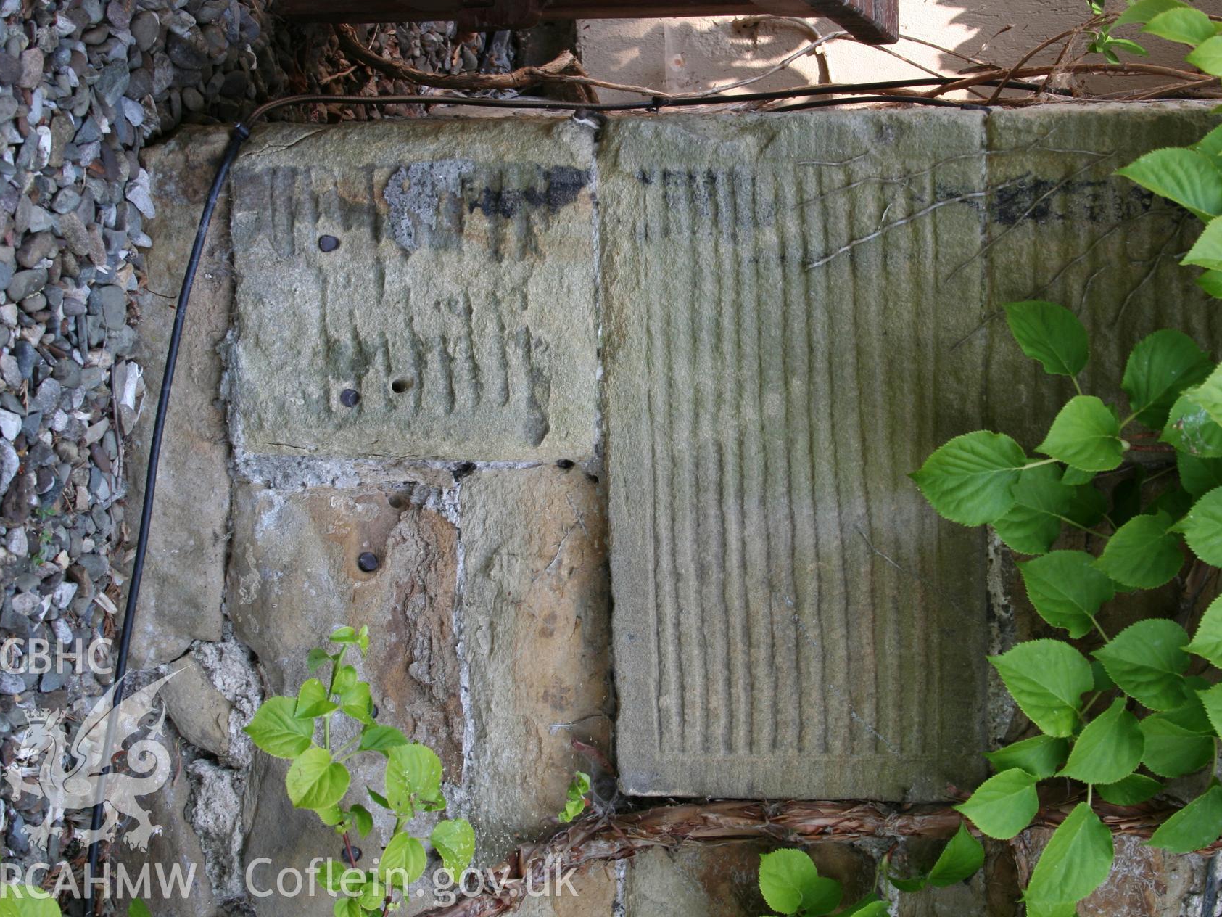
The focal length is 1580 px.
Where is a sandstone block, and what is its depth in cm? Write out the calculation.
Location: (790, 451)
Edges: (785, 117), (796, 796)
Size in the image = sqrt((796 - 785)^2 + (796 - 117)^2) = 679 px
Actual size: about 56.0 cm
Distance from the camera = focal length * actual size / size in the image = 1580 * 56.0 / 679 = 130.3 cm
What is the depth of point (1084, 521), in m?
1.230
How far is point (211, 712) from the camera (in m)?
1.444
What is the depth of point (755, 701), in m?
1.326
